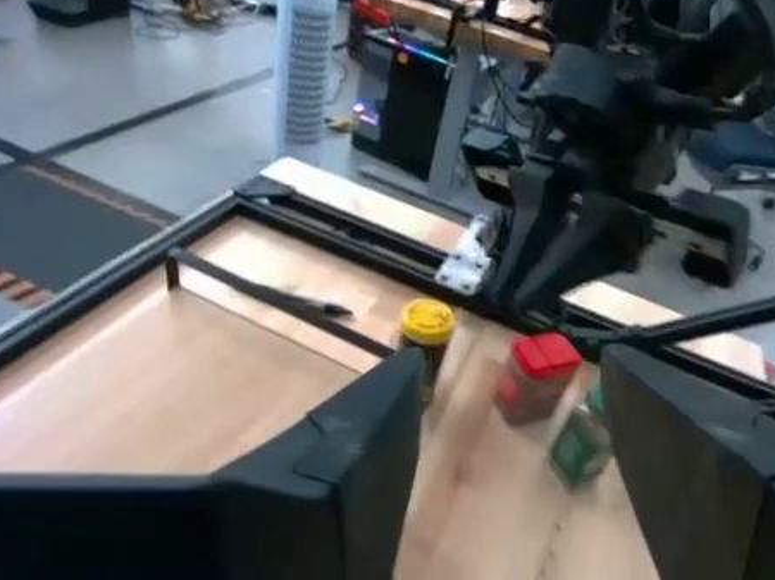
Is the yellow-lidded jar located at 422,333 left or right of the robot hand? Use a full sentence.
The lateral correction needed for the yellow-lidded jar located at 422,333 is to the left.

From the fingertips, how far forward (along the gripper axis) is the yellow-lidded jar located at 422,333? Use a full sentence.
In the pointing direction, the distance still to close between the jaws and the yellow-lidded jar located at 422,333 is 13.7 inches.

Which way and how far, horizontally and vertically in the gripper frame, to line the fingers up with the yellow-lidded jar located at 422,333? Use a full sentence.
The in-plane displacement from the gripper axis to the yellow-lidded jar located at 422,333 amounts to 1.8 inches to the left and 6.3 inches down.

